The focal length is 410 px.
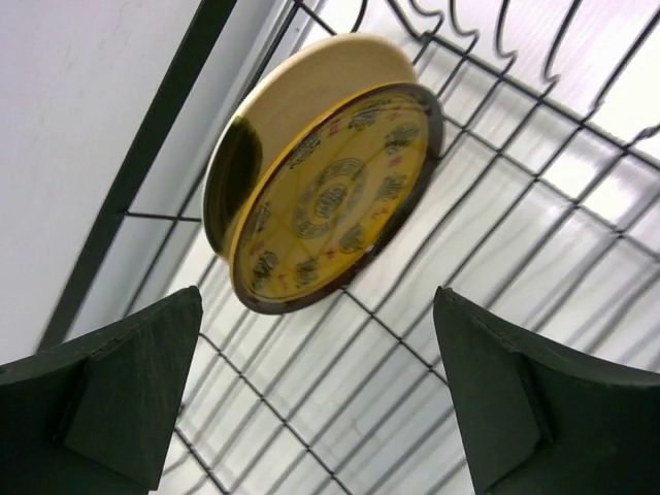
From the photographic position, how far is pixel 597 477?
62 mm

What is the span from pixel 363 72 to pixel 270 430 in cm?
29.3

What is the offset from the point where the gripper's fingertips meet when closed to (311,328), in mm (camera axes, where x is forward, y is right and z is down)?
(173, -11, 45)

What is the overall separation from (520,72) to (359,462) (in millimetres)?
298

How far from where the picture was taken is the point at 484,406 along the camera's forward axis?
101 mm

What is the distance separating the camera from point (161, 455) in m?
0.116

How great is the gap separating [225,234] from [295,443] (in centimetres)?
21.7

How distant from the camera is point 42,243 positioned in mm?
352

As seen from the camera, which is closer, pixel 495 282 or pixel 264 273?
pixel 264 273

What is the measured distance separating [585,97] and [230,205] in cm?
21.4

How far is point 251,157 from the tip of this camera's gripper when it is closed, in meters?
0.073

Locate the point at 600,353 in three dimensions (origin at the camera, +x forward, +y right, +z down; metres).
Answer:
(0.237, 0.158, 0.062)

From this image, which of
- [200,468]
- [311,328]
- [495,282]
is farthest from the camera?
[200,468]

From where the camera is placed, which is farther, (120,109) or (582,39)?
(120,109)

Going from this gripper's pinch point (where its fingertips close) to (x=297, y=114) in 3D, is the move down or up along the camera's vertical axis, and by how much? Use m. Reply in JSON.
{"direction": "up", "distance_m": 0.077}

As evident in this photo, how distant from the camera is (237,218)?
0.647 feet

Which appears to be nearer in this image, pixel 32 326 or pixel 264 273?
pixel 264 273

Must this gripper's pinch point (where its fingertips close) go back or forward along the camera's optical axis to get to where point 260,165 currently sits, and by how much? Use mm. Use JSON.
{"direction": "forward", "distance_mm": 35}

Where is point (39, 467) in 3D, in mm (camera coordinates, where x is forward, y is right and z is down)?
(70, -51, 38)

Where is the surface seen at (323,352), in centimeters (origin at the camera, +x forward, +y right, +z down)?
(31.8, -0.8, 8.2)

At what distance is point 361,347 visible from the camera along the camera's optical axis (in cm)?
30.4

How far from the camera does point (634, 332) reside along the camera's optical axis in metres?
0.230

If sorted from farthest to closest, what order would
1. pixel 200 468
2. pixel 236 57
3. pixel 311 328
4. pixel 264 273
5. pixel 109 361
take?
pixel 200 468, pixel 236 57, pixel 311 328, pixel 264 273, pixel 109 361

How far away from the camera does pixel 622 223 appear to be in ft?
0.754

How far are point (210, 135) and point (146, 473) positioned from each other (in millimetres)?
320

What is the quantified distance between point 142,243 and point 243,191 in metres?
0.266

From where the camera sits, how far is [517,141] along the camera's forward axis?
25.2cm
